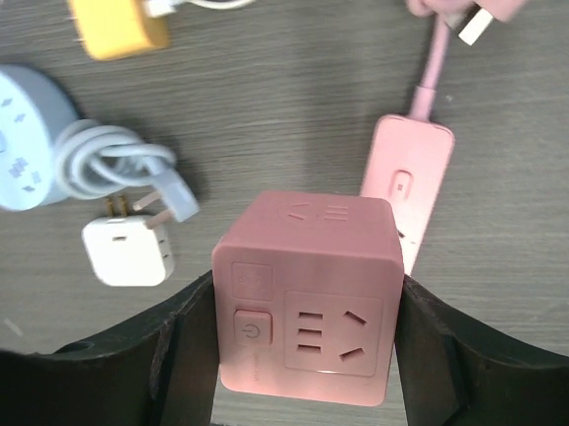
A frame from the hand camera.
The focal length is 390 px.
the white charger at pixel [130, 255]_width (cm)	7
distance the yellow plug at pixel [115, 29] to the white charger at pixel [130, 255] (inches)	6
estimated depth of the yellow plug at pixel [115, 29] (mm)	227
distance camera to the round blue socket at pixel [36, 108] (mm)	248
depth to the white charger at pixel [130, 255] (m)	0.30
